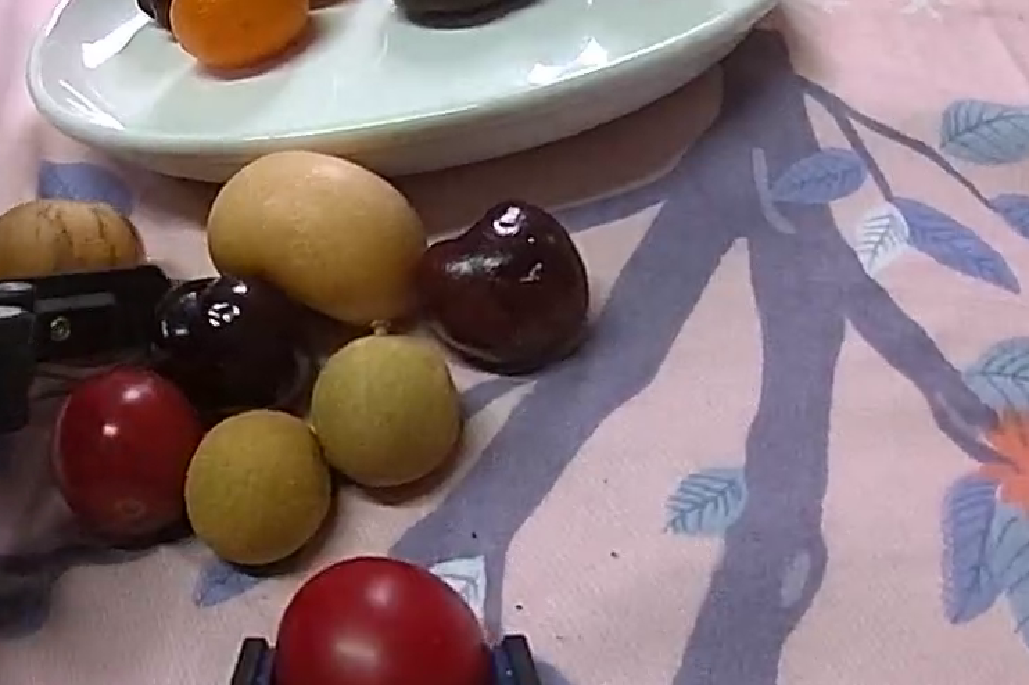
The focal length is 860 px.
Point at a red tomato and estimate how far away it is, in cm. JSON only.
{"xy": [386, 670], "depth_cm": 10.6}
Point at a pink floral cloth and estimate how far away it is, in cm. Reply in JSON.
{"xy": [885, 373], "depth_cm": 14.5}
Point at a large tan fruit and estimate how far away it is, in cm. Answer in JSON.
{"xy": [314, 235], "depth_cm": 15.8}
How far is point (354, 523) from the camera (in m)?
0.15
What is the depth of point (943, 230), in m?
0.16
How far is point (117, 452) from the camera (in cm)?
14.9
